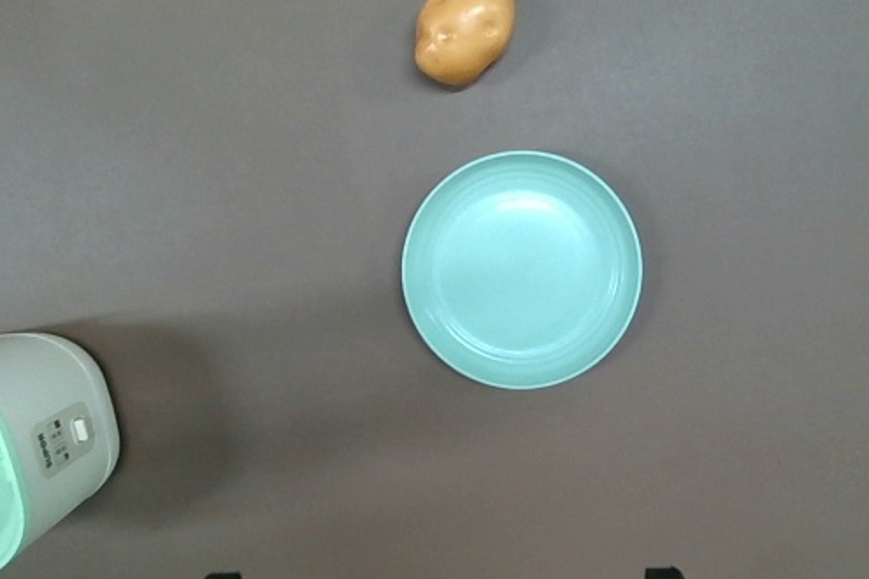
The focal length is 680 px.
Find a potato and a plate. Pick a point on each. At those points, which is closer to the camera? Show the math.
Potato: at (464, 23), depth ≈ 49.1 cm
Plate: at (524, 255), depth ≈ 57.4 cm
Comparison: 49.1 < 57.4
Closer: potato
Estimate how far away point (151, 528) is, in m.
0.645
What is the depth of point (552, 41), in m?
0.543
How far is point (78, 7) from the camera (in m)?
0.545
